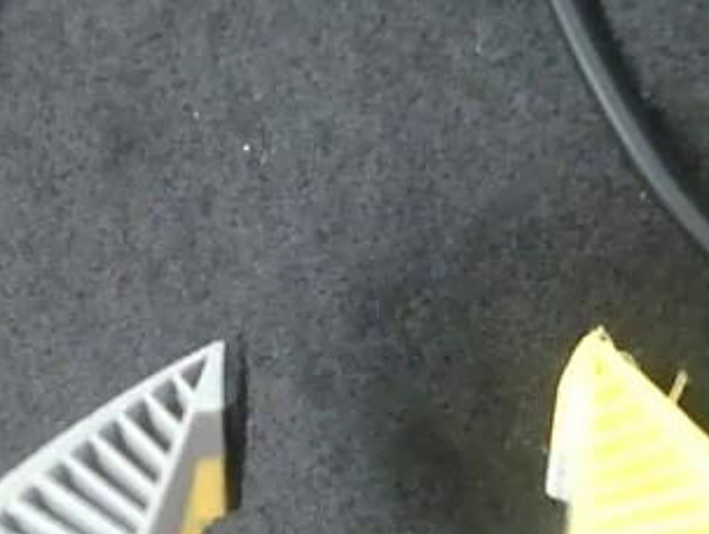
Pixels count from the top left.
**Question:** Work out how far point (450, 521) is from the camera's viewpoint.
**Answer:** Roughly 14.2 cm

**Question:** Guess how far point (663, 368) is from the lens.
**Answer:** Roughly 13.7 cm

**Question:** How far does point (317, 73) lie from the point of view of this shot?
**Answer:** Roughly 15.1 cm

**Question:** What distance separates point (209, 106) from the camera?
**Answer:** Roughly 15.5 cm

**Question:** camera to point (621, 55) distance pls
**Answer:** Roughly 14.0 cm

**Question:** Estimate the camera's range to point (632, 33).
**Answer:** Roughly 14.0 cm

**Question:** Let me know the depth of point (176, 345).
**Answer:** Roughly 15.4 cm

